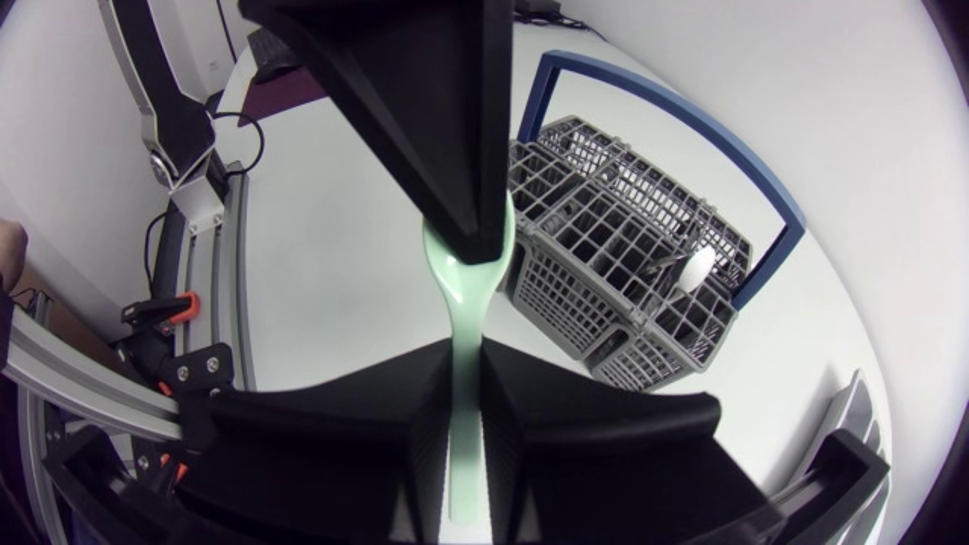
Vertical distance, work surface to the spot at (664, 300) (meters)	0.122
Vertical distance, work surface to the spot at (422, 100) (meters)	0.257
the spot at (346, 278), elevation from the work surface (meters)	0.000
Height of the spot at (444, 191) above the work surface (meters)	0.240
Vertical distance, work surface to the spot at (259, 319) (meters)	0.000
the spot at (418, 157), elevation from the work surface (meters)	0.246
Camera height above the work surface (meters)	0.297
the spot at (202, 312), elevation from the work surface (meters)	0.039
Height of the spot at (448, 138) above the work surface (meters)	0.250
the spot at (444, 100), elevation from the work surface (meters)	0.257
